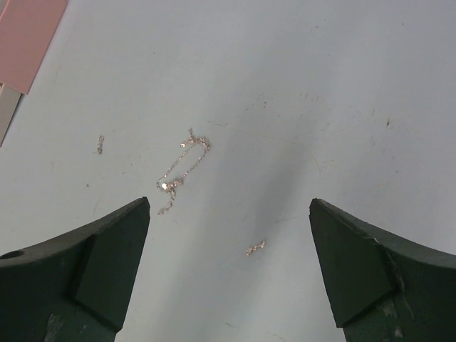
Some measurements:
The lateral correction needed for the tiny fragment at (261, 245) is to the right.
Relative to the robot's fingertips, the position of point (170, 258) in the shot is lower.
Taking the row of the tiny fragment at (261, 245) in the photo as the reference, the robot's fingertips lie above it.
